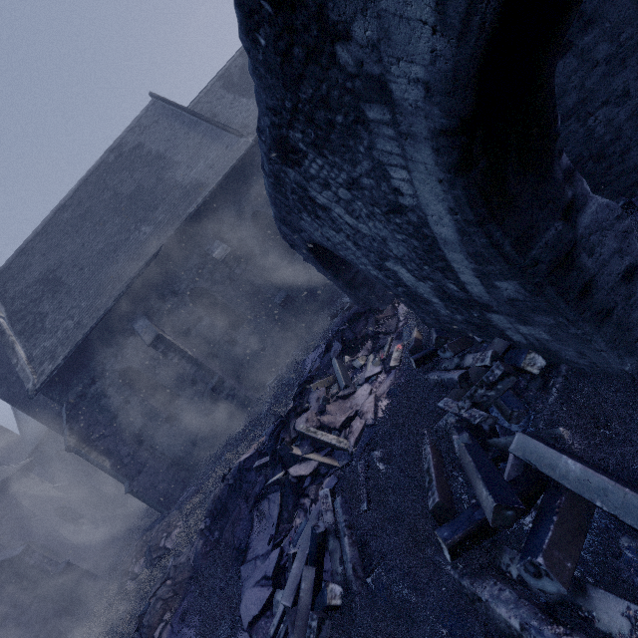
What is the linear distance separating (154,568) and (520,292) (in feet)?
37.9

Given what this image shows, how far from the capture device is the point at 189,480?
1287 cm

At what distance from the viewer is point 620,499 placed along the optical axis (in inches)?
87.0

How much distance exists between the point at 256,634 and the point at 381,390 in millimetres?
4292

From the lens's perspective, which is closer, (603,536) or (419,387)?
(603,536)

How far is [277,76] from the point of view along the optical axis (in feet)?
7.93

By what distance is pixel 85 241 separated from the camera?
572 inches

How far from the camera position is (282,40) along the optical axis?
6.64 ft

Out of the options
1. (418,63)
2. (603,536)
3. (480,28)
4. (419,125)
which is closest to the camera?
(480,28)

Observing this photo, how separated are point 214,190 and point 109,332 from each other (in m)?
7.32

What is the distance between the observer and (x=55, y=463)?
2031 cm

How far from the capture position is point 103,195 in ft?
50.0

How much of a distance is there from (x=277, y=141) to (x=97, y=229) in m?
15.0

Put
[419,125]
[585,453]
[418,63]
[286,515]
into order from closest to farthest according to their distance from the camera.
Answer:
[418,63], [419,125], [585,453], [286,515]

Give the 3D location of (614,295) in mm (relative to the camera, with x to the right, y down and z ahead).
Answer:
(2360, -187, 2547)

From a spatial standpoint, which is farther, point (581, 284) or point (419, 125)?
point (581, 284)

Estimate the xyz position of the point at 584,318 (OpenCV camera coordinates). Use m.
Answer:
(2.13, 0.00, 2.56)

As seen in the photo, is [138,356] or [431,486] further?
[138,356]

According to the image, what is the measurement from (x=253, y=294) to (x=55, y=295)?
8.58m

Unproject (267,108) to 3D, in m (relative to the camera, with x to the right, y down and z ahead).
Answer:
(-0.48, -1.98, 2.99)

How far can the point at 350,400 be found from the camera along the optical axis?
691cm

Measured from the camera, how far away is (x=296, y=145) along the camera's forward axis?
3217mm

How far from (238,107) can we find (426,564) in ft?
59.4
